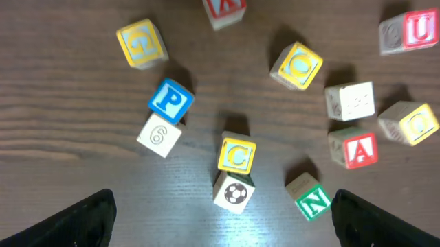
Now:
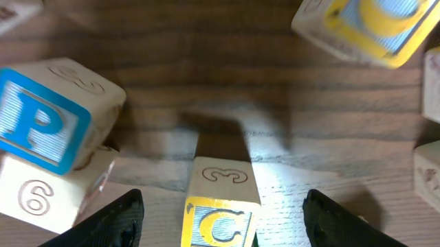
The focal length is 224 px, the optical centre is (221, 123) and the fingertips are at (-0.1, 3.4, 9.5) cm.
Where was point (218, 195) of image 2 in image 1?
[237, 139]
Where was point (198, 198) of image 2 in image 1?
[229, 139]
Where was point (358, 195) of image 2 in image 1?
[304, 159]
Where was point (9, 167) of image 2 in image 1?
[152, 118]
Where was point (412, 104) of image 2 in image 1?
[323, 111]
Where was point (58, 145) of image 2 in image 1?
[176, 110]
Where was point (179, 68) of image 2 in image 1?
[221, 88]
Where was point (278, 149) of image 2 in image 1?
[264, 130]
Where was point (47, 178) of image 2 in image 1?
[166, 125]
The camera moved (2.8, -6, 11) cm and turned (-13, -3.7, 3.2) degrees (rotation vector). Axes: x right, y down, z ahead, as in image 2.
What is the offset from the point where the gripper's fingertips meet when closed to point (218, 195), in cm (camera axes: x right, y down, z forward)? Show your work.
In image 1: (237, 139)
Lens distortion: small
With the camera's turn undone = (237, 139) rotated by (13, 3.7, -3.2) degrees = (251, 86)
Parallax in y = 86 − 195 = -109 px
Pixels from centre = 86 − 123 = -37 px
Depth = (focal length × move down − pixels from centre × move ahead) / parallax = (224 × (-6) − (-37) × 11) / (-109) = (-1344 − (-407)) / (-109) = -937 / (-109) = 8.6 cm
Right of the camera = (x − centre x) × depth / focal length = (218 − 221) × 8.6 / 224 = -0.1 cm
Down from the camera = (y − centre y) × depth / focal length = (195 − 123) × 8.6 / 224 = 2.8 cm
From the fingertips = (right, down, depth) − fingertips = (-0.1, 2.8, 8.6) − (-0.1, 3.4, 9.5) = (0.0, -0.6, -0.9) cm
Between the fingers? yes
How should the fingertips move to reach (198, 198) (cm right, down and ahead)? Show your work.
In image 1: (229, 139)
Lens distortion: small
With the camera's turn undone = (229, 139) rotated by (13, 3.7, -3.2) degrees = (243, 87)
Parallax in y = 87 − 198 = -111 px
Pixels from centre = 87 − 123 = -36 px
Depth = (focal length × move down − pixels from centre × move ahead) / parallax = (224 × (-6) − (-36) × 11) / (-111) = (-1344 − (-396)) / (-111) = -948 / (-111) = 8.5 cm
Right of the camera = (x − centre x) × depth / focal length = (198 − 221) × 8.5 / 224 = -0.9 cm
Down from the camera = (y − centre y) × depth / focal length = (198 − 123) × 8.5 / 224 = 2.8 cm
From the fingertips = (right, down, depth) − fingertips = (-0.9, 2.8, 8.5) − (-0.1, 3.4, 9.5) = (-0.8, -0.6, -1.0) cm
Between the fingers? yes
